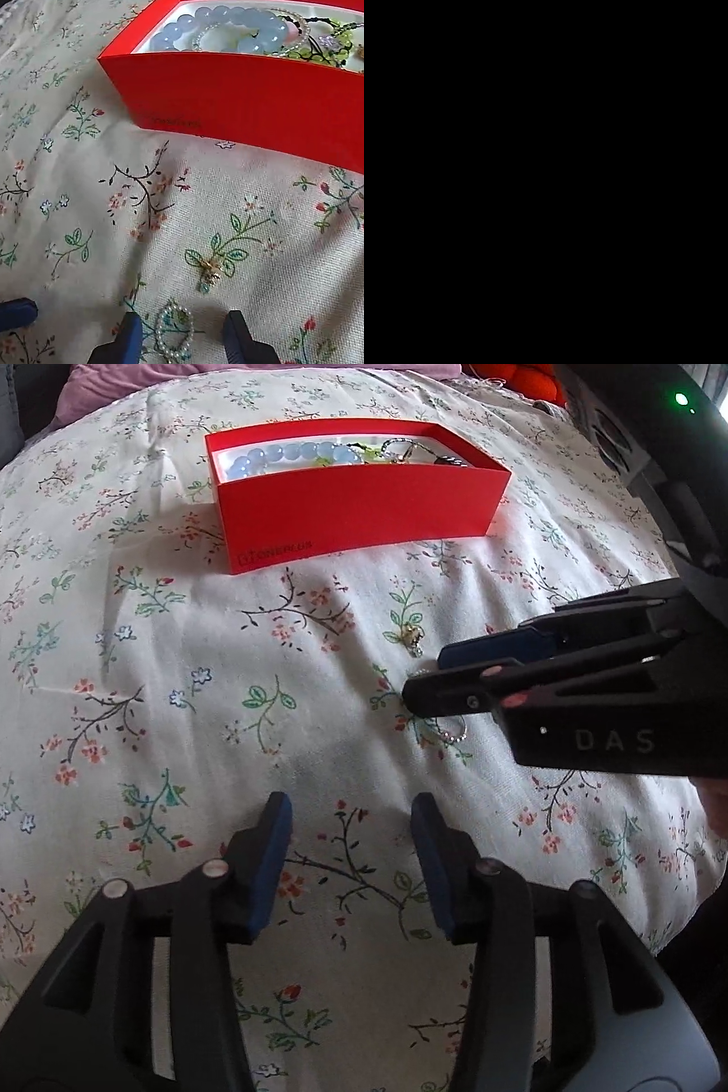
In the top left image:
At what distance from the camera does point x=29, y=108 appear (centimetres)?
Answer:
About 24.0cm.
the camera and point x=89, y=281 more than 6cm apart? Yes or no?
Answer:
Yes.
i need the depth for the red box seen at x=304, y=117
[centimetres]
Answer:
About 11.6cm.
